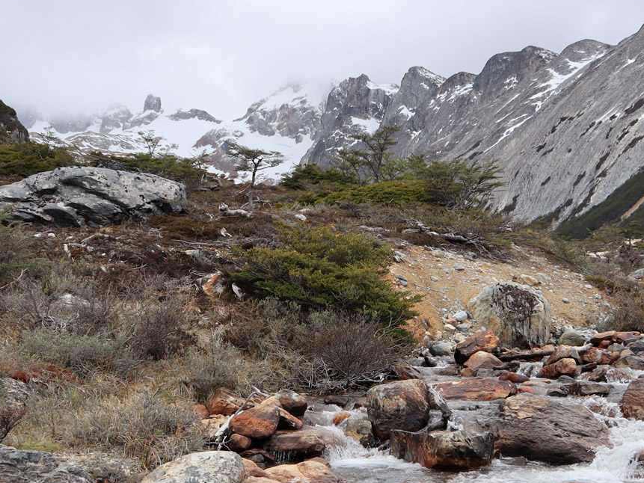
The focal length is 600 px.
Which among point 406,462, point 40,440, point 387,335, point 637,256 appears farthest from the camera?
point 637,256

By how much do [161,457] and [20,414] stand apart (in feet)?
5.60

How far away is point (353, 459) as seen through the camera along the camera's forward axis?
7.38 meters

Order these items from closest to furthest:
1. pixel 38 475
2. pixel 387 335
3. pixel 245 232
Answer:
1. pixel 38 475
2. pixel 387 335
3. pixel 245 232

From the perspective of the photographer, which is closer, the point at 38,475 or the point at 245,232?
the point at 38,475

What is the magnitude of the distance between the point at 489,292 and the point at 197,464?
10579mm

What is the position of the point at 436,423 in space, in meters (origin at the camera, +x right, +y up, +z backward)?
(1.55, -2.49, -7.91)

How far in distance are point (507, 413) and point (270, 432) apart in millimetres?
3194

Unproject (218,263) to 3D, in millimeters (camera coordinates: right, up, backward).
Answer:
(-2358, -579, -13851)

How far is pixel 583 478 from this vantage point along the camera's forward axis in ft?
21.2

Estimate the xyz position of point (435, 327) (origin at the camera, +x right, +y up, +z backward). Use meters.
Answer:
(2.74, -2.14, -14.24)

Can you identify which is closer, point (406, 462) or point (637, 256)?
point (406, 462)

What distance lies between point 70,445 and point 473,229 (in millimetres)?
17042

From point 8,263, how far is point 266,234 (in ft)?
23.6

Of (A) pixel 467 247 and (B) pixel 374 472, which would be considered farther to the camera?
(A) pixel 467 247

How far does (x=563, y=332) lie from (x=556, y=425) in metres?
7.39

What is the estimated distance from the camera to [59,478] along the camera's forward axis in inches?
203

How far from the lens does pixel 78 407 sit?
691 centimetres

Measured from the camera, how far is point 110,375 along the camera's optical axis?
8325 millimetres

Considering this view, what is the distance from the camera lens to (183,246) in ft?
49.2

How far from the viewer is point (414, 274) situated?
1614 cm

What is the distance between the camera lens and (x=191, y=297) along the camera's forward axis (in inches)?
479

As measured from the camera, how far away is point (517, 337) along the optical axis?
550 inches
